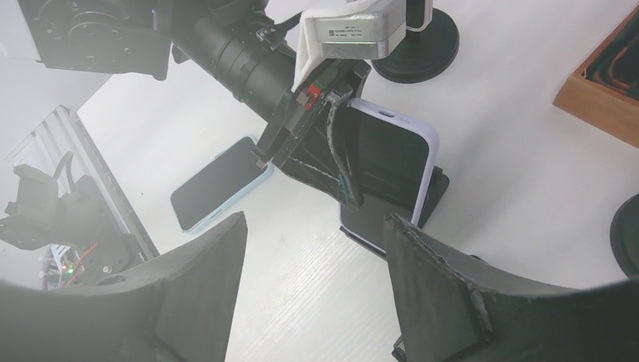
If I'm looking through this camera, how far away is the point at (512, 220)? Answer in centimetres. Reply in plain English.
32 cm, roughly.

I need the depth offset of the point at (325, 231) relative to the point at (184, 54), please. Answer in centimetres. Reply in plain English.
My estimate is 13 cm.

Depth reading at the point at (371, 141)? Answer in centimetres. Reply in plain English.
I'd estimate 23 cm.

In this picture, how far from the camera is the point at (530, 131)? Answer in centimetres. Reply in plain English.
I'd estimate 35 cm.

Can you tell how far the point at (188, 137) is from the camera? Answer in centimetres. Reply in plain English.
It's 50 cm away.

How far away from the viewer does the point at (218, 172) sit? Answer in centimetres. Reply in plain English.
45 cm.

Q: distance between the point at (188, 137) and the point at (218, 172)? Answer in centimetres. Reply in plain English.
About 10 cm.

